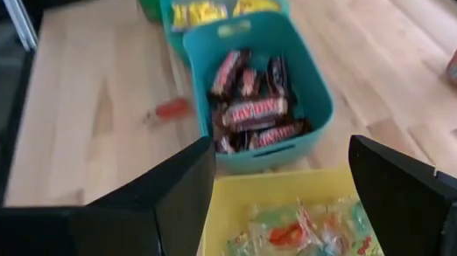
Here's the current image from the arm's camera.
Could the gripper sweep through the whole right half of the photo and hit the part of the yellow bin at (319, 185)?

Yes

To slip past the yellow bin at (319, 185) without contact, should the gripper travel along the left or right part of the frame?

Left

